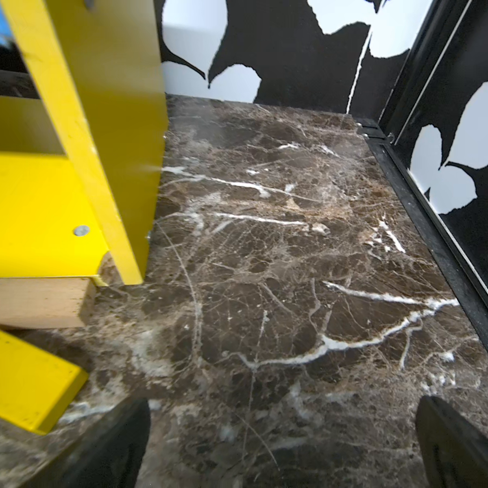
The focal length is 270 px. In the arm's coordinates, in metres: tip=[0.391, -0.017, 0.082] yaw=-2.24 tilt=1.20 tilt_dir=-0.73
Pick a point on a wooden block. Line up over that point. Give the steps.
Wooden block: at (4, 302)
Where the gripper would land: (260, 444)
Gap right in the image ≈ -0.149 m
Gap up in the image ≈ 0.055 m
Image right, in the arm's axes = (cos(yaw), sin(yaw)) = (cos(-2.24), sin(-2.24)) = (-0.620, -0.784)
Image up, in the arm's axes = (-sin(yaw), cos(yaw)) = (0.784, -0.620)
Move = gap right × image right + gap up × image up = -0.149 × (-0.620, -0.784) + 0.055 × (0.784, -0.620) = (0.135, 0.083) m
New position = tip + move = (0.391, -0.017) + (0.135, 0.083) = (0.526, 0.066) m
Distance to move = √(0.135² + 0.083²) = 0.158 m
Lined up before moving (within 0.02 m)? 0.158 ≥ 0.02, so no
